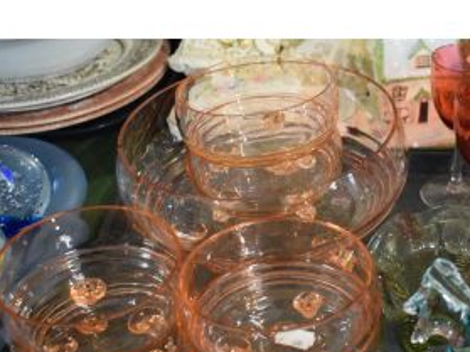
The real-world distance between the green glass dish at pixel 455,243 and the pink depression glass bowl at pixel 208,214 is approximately 0.18 m.
